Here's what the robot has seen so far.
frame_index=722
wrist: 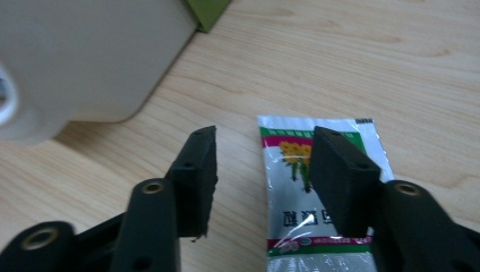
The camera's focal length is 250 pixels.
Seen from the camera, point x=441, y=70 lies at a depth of one hundred sixty-seven millimetres.
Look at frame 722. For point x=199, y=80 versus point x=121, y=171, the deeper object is point x=199, y=80.
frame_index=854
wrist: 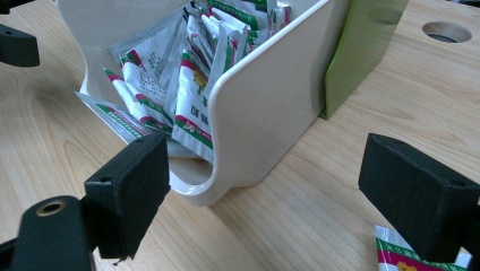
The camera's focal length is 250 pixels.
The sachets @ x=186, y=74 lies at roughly one hundred fifty-eight millimetres from the camera.
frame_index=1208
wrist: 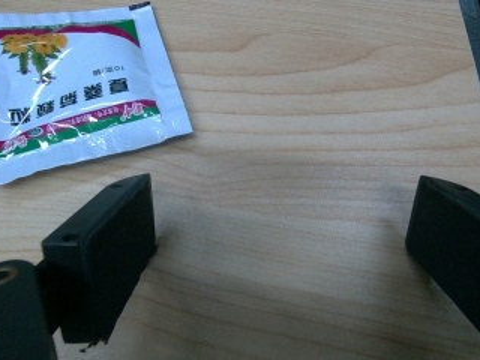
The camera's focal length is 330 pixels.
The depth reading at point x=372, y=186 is one hundred nine millimetres.
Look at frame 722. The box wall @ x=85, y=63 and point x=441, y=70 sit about two hundred sixteen millimetres from each other.
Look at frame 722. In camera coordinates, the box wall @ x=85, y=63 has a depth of one hundred ten millimetres.
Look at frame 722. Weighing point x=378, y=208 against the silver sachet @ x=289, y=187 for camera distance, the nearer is point x=378, y=208.
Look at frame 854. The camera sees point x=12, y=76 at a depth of two hundred eighty-nine millimetres.
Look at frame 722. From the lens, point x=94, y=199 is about one hundred thirty millimetres away.
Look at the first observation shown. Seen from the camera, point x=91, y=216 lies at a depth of one hundred twenty-six millimetres.
